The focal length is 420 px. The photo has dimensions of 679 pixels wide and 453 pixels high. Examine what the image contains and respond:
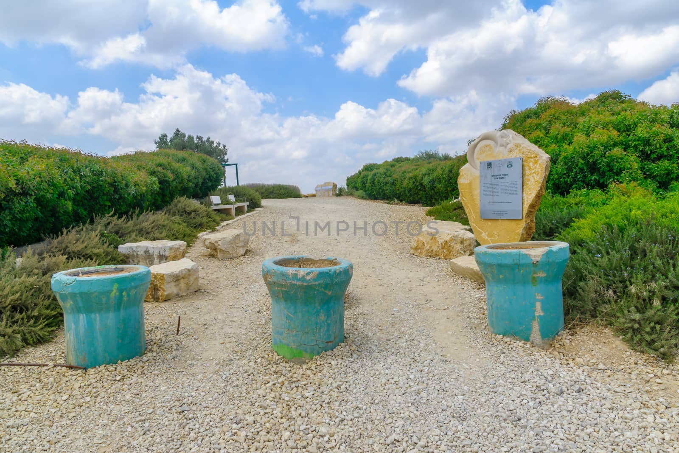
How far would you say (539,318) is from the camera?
413cm

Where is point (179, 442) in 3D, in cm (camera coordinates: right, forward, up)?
(-108, 281, -146)

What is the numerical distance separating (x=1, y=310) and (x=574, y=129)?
37.6 feet

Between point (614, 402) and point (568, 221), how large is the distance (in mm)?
4275

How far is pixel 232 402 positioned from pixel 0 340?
9.24 ft

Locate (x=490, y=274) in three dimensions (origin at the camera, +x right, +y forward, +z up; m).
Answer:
(1.55, 4.24, -0.49)

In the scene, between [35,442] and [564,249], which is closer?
[35,442]

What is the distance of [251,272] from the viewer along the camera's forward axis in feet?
23.9

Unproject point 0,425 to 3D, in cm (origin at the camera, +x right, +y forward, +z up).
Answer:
(-253, 309, -148)

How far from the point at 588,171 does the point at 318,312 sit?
7728 millimetres

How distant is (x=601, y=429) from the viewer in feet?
9.47

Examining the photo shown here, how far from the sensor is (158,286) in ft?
18.8

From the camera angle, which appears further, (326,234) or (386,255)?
(326,234)

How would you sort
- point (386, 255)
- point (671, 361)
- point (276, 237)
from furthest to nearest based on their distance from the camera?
point (276, 237)
point (386, 255)
point (671, 361)

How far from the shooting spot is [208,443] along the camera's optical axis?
9.11ft

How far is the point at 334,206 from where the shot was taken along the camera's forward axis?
15734mm

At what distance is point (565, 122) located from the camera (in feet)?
35.5

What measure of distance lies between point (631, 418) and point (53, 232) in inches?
332

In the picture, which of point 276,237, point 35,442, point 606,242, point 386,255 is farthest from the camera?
point 276,237

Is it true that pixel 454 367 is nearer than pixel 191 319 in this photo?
Yes

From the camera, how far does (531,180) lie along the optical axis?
642cm

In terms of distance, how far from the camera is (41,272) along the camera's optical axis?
5.44 m

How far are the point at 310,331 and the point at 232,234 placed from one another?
497 centimetres
